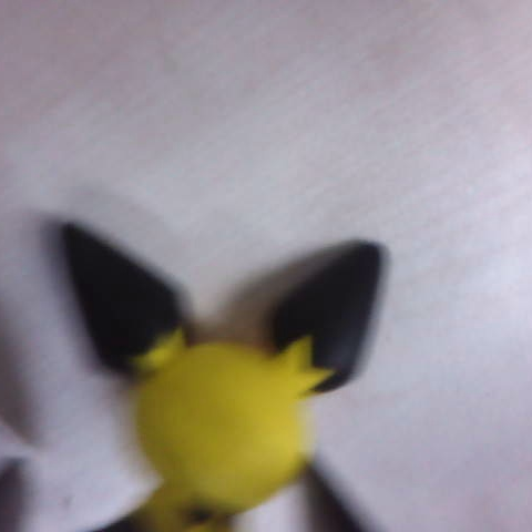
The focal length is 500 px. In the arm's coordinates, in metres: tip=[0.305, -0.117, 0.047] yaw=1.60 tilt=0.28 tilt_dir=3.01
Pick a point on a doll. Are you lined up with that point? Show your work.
Doll: at (222, 426)
Spot straight below the gripper: (159, 468)
Error right in the image ≈ 0.011 m
Error up in the image ≈ 0.015 m
Image right, in the arm's axes = (cos(yaw), sin(yaw)) = (cos(1.60), sin(1.60)) = (-0.029, 1.000)
Image up, in the arm's axes = (-sin(yaw), cos(yaw)) = (-1.000, -0.029)
Move = error right * image right + error up * image up = 0.011 * (-0.029, 1.000) + 0.015 * (-1.000, -0.029) = (-0.015, 0.011) m
Target = tip + move = (0.305, -0.117) + (-0.015, 0.011) = (0.290, -0.106) m
Distance to move = sqrt((-0.015)^2 + 0.011^2) = 0.019 m
Lined up (within 0.02 m)? 0.019 < 0.02, so yes
